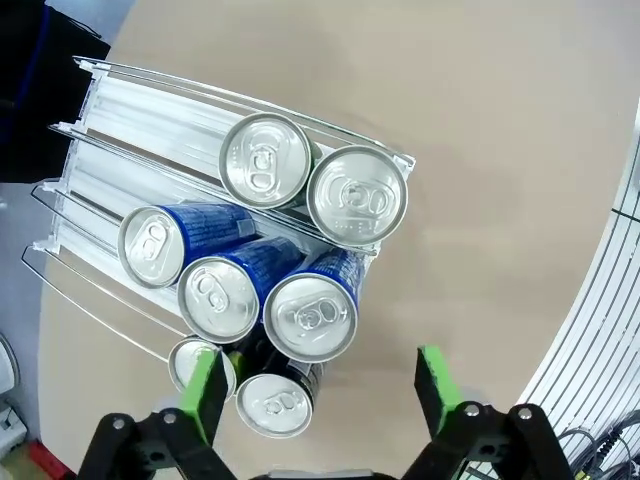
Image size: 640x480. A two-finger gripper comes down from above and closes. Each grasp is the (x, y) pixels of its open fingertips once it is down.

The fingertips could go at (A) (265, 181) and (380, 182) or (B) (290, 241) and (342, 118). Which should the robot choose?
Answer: B

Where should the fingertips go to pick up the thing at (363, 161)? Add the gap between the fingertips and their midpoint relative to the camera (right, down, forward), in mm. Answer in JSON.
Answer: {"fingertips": [[297, 229], [336, 130]], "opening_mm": 64, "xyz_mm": [-2, -37, 212]}

